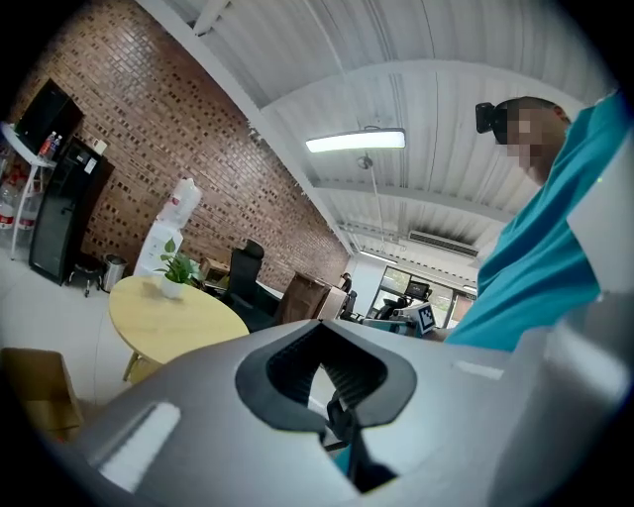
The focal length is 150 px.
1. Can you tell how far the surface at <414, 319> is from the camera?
33.5 cm or so.
